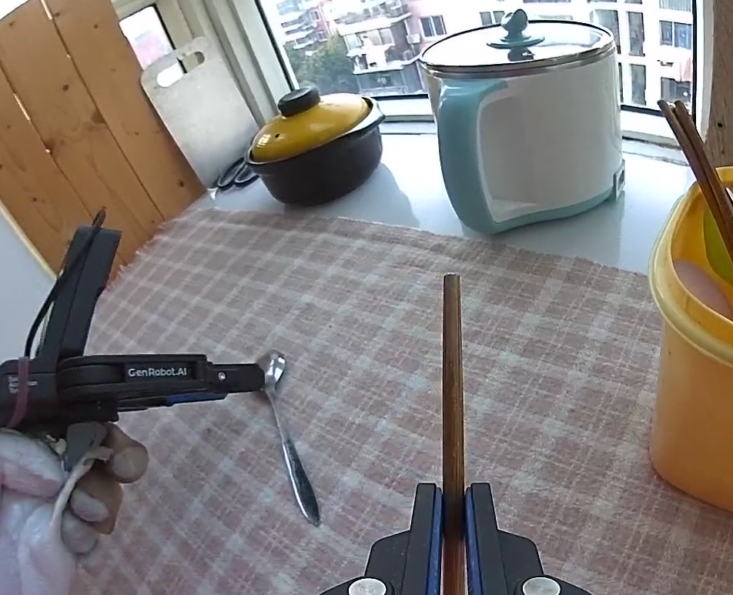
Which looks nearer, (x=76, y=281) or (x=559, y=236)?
(x=76, y=281)

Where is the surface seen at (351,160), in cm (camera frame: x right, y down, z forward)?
(-2.0, -15.1, 51.0)

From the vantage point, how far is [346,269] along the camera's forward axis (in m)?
0.43

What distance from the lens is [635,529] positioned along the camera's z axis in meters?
0.19

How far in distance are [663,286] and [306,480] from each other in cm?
23.9

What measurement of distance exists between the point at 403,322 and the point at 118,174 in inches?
20.29

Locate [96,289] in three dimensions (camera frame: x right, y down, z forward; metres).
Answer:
(-0.149, -0.010, 0.231)

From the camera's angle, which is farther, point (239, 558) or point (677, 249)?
point (239, 558)

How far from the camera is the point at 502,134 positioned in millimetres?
327

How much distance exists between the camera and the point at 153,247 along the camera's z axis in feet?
2.12

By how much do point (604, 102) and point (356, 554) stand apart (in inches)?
14.53

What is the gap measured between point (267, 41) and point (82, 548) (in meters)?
0.75

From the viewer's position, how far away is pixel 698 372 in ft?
0.43

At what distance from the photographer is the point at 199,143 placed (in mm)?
695

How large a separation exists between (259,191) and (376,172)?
18.1 cm

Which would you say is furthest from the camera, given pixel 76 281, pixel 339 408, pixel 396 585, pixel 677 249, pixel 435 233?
pixel 435 233

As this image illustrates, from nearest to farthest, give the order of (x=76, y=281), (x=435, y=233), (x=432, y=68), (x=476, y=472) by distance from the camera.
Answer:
(x=76, y=281) → (x=476, y=472) → (x=432, y=68) → (x=435, y=233)

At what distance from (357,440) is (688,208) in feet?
0.77

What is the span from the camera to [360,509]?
0.26 meters

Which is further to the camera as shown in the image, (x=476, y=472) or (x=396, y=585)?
(x=476, y=472)

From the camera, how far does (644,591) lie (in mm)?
167

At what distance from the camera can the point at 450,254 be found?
0.40m

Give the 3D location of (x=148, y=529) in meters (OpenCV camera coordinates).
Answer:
(-0.174, 0.164, 0.304)
